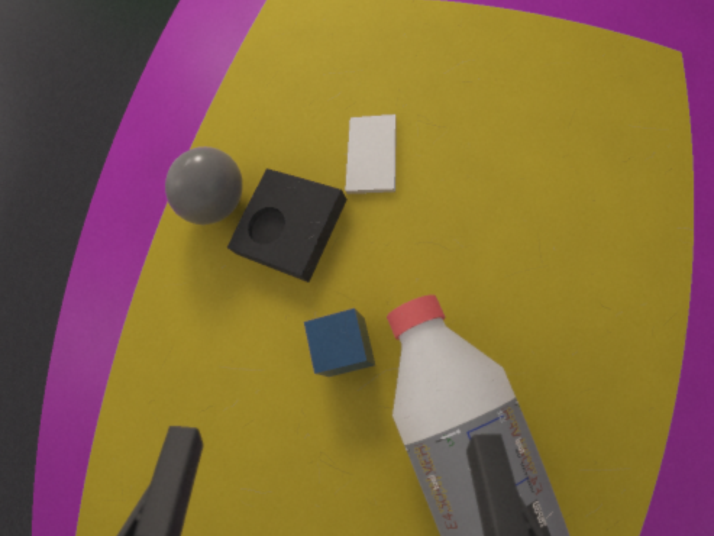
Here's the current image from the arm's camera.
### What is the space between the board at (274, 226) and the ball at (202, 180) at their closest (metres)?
0.008 meters.

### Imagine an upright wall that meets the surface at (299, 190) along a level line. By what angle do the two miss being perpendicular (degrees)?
0°.

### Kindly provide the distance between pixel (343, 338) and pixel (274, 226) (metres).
0.101 meters.

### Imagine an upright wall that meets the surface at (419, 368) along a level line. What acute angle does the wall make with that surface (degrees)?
53°.

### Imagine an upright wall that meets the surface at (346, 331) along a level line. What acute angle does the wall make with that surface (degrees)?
90°.

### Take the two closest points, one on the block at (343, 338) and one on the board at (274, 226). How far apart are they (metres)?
0.033 meters.

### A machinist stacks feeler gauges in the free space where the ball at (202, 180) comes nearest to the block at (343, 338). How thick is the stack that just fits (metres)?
0.102 meters.

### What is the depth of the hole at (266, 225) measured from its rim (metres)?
0.007 meters.

